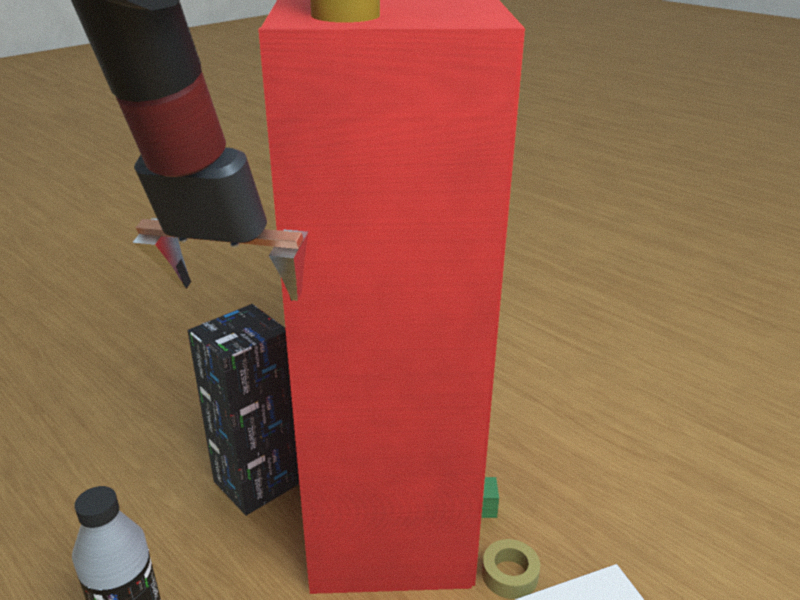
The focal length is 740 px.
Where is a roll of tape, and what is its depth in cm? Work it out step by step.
Position in the image: (509, 582)
Opposite edges: (482, 569), (539, 569)
Size in pixels = 539 - 482 = 57 px
Physical size ≈ 5.3 cm
Depth = focal length * physical size / size in pixels = 740 * 5.3 / 57 = 68.8 cm
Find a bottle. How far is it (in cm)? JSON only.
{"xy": [111, 551], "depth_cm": 56.1}
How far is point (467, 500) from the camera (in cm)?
62.9
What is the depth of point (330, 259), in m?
0.50
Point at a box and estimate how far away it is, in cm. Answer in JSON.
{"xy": [246, 405], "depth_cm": 70.1}
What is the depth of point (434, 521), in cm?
64.1
